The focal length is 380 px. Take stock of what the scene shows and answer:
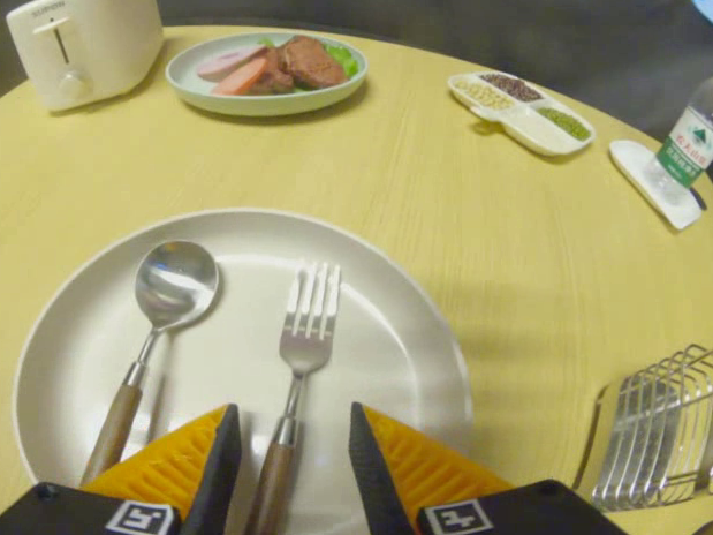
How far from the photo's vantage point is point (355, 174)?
0.28 metres

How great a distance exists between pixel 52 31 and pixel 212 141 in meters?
0.23

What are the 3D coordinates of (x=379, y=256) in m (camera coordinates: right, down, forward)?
(0.012, -0.007, 0.200)

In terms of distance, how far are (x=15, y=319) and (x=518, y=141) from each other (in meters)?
0.47

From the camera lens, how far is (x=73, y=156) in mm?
265

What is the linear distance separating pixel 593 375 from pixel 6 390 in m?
0.37

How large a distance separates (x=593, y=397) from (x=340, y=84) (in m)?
0.37

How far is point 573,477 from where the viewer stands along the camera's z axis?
0.16 m

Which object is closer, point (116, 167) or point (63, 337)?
point (63, 337)

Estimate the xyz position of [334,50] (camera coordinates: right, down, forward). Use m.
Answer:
(-0.016, -0.298, 0.382)

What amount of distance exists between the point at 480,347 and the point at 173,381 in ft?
0.56

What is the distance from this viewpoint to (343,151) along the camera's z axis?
0.30 meters

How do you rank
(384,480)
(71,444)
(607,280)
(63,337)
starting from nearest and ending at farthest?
(384,480)
(71,444)
(63,337)
(607,280)

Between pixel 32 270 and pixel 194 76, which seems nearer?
pixel 32 270

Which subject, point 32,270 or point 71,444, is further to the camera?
point 32,270

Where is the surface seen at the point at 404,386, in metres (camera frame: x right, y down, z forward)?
(0.025, 0.067, 0.178)

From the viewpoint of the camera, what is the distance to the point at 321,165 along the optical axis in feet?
0.94

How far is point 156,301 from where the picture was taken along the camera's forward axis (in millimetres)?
176

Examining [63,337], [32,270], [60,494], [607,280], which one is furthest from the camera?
[607,280]

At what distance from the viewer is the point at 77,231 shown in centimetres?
21.7

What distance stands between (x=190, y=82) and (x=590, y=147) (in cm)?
46.9

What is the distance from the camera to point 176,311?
178 mm

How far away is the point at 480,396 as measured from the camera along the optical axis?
0.19 meters
